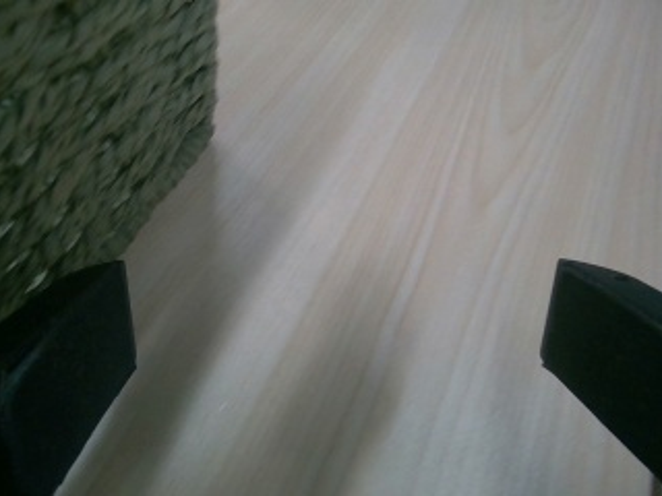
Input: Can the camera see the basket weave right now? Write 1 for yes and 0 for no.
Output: 1
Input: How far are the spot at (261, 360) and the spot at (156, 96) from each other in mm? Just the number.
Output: 71
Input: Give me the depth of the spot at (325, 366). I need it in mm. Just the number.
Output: 123
